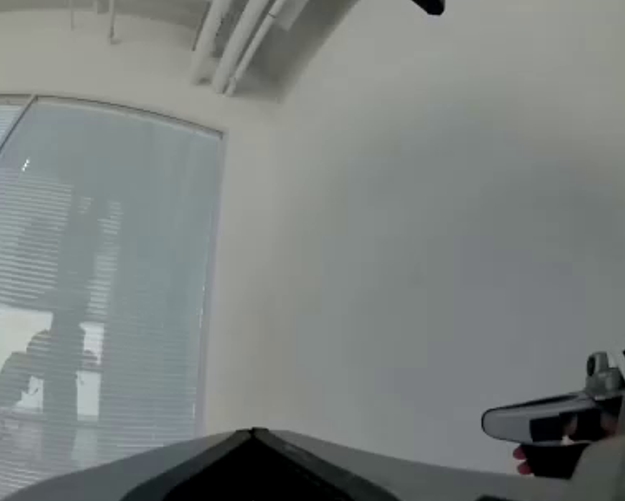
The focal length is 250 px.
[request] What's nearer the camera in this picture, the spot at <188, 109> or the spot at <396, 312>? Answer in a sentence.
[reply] From the camera's viewpoint, the closer of the spot at <188, 109> and the spot at <396, 312> is the spot at <396, 312>.
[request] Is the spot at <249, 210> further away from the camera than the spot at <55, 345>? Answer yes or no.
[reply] yes
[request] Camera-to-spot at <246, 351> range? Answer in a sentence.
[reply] By my estimate, the spot at <246, 351> is 90.8 centimetres from the camera.
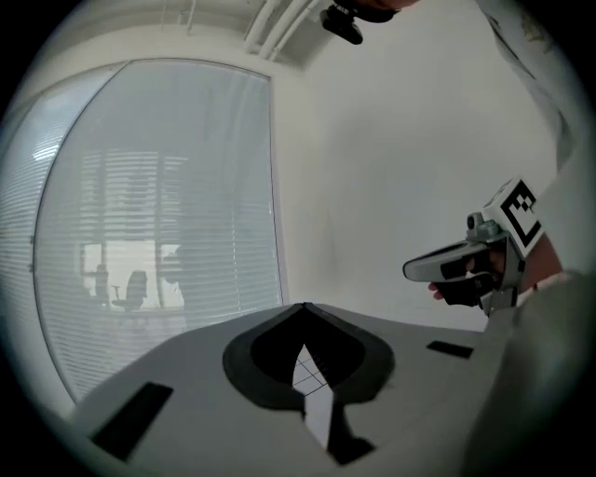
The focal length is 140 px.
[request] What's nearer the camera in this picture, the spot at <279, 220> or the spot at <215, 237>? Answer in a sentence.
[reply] From the camera's viewpoint, the closer of the spot at <279, 220> and the spot at <215, 237> is the spot at <215, 237>.
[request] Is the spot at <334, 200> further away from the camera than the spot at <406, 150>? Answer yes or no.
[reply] yes
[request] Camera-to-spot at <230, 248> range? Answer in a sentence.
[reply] By my estimate, the spot at <230, 248> is 42.1 centimetres from the camera.
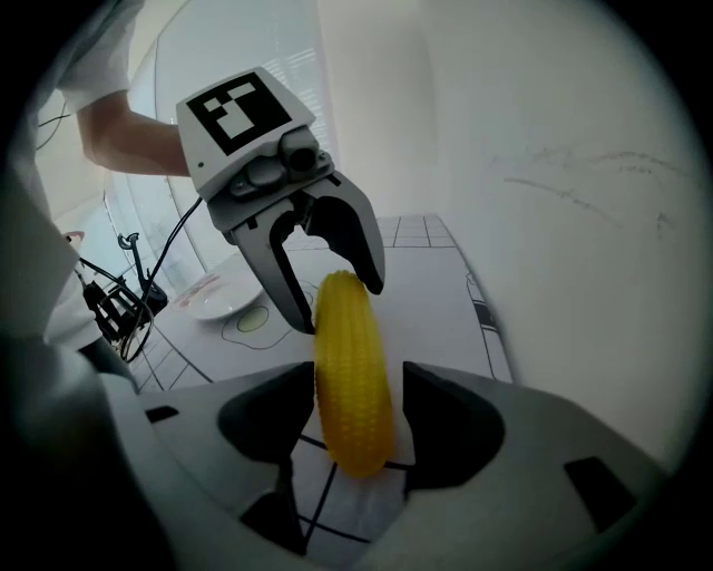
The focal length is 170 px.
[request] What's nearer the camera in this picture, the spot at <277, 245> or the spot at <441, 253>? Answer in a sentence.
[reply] From the camera's viewpoint, the closer of the spot at <277, 245> and the spot at <441, 253> is the spot at <277, 245>.
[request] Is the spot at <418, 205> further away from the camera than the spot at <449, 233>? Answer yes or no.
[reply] yes
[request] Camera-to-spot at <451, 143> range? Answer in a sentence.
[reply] By my estimate, the spot at <451, 143> is 24.4 centimetres from the camera.
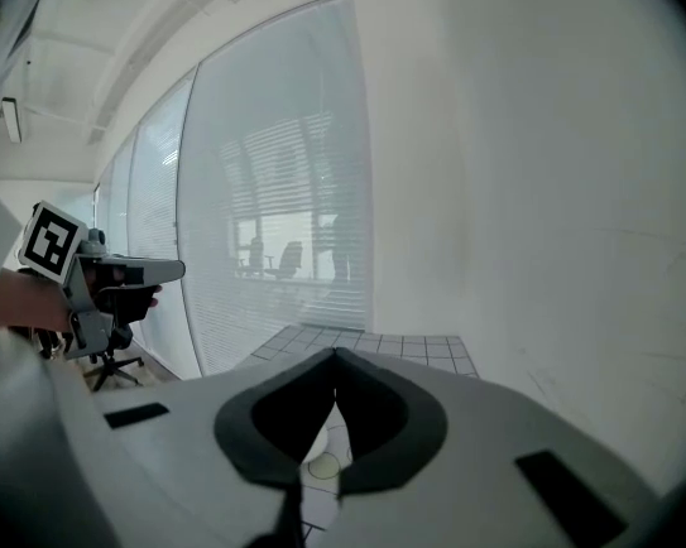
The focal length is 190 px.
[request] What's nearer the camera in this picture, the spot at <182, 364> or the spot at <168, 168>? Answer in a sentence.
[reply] From the camera's viewpoint, the closer of the spot at <182, 364> and the spot at <168, 168> is the spot at <168, 168>.
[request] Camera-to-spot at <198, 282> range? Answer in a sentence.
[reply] By my estimate, the spot at <198, 282> is 83.5 centimetres from the camera.
